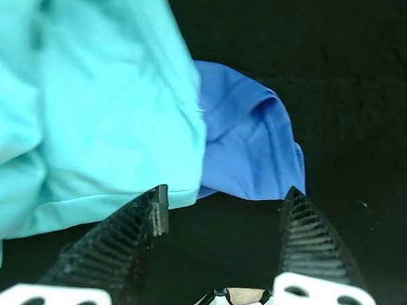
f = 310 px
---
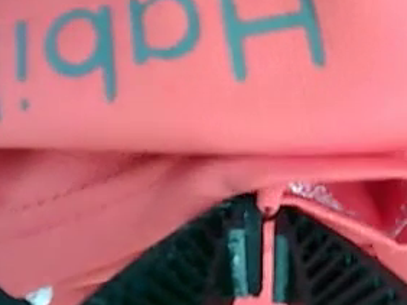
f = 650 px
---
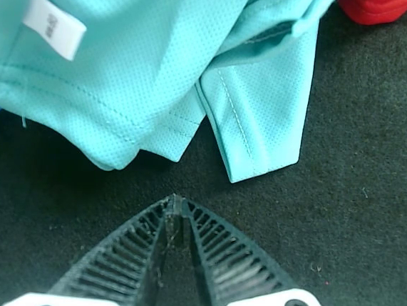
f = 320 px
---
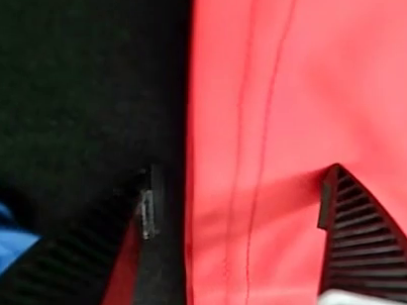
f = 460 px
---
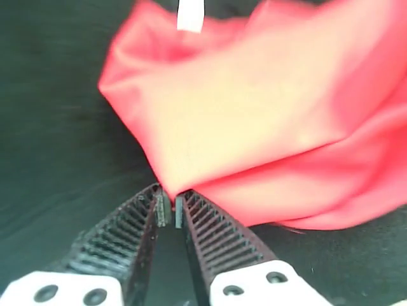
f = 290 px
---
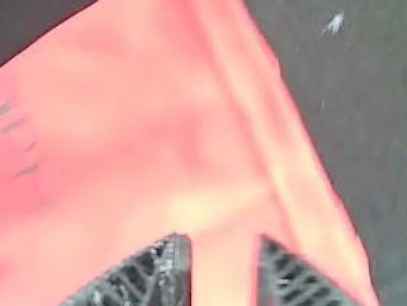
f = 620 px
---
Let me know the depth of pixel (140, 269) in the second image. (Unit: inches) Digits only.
4.3
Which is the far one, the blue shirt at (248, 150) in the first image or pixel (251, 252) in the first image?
pixel (251, 252) in the first image
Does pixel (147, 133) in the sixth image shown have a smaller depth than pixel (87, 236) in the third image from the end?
No
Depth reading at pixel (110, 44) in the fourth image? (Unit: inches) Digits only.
4.3
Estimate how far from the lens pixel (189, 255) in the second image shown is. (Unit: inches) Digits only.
4.6
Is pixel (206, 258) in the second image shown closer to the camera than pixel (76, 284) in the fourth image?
No
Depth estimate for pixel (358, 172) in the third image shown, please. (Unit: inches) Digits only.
6.1
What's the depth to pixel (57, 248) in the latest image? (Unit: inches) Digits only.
8.3
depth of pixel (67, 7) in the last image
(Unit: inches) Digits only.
9.8
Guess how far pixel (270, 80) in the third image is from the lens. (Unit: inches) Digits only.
6.4
